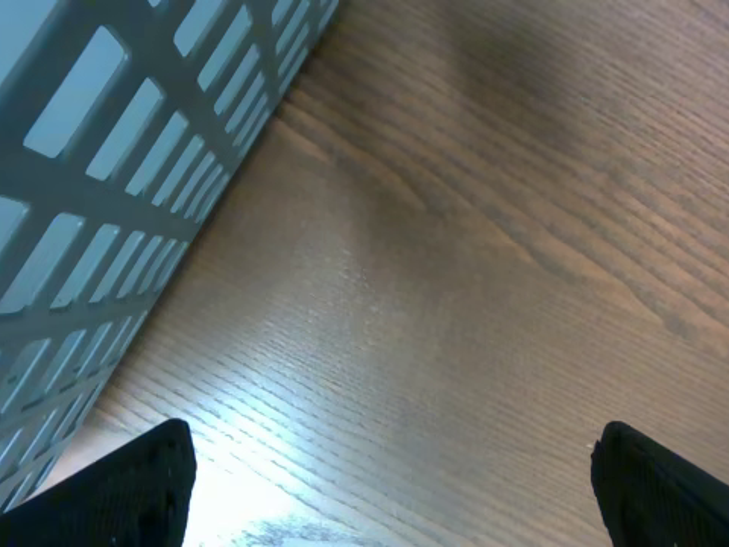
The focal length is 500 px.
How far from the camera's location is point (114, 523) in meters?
0.076

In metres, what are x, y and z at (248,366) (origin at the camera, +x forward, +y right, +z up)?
(0.281, -0.065, -0.053)

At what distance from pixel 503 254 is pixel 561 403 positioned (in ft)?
0.311

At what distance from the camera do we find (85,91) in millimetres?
97

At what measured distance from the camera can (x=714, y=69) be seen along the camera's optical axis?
0.299m

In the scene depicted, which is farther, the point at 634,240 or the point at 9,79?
the point at 634,240

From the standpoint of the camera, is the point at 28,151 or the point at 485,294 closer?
the point at 28,151

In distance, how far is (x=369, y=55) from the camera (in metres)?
0.293

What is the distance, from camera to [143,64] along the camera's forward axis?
11.0 cm

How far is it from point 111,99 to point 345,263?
0.614ft

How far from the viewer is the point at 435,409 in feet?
0.929

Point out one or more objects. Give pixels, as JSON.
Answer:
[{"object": "grey mesh basket", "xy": [53, 181]}]

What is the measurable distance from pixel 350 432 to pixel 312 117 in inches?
7.19

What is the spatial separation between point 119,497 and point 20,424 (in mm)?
114

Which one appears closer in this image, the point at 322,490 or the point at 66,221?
the point at 66,221

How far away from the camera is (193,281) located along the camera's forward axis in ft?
0.928

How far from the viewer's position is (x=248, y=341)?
0.926 ft

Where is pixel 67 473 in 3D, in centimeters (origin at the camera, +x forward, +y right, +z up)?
(27.6, -16.2, -10.9)
